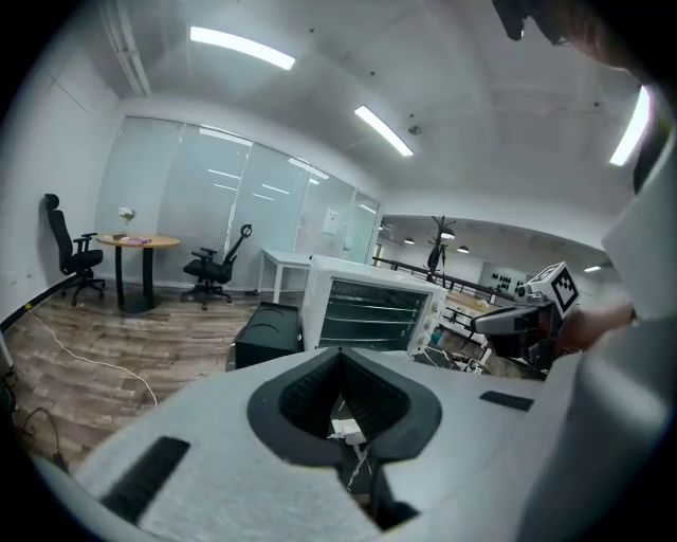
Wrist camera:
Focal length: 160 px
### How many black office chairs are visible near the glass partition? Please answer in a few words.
Two chairs

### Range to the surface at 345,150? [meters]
2.88 m

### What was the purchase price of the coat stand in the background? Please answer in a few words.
The photo cannot show that.

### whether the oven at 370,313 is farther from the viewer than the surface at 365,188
no

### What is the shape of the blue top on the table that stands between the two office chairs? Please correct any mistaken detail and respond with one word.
Brown

